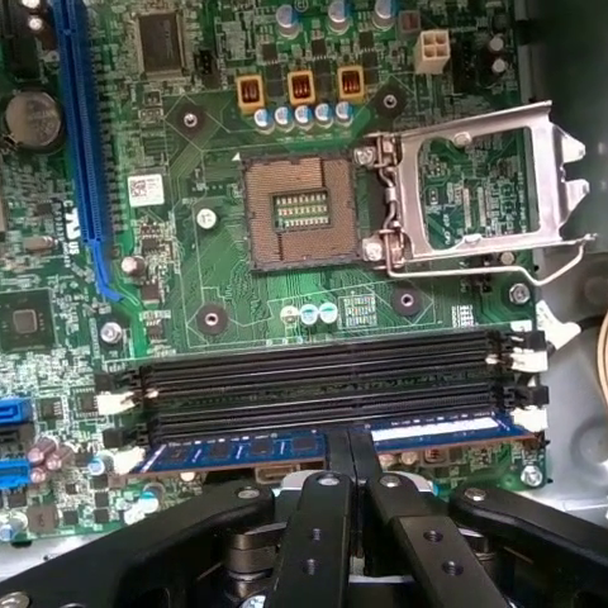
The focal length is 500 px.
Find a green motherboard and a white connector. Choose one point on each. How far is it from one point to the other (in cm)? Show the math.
Green motherboard: at (233, 110), depth: about 18.6 cm
White connector: at (431, 57), depth: about 17.4 cm
Offset in the image plane: about 7.2 cm
Depth offset = 18.6 - 17.4 = 1.2 cm
Distance = sqrt(offset in the image plane^2 + depth offset^2) = sqrt(7.2^2 + 1.2^2) = 7.3 cm
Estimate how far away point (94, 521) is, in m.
0.196
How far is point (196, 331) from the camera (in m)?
0.191
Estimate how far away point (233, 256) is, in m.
0.189
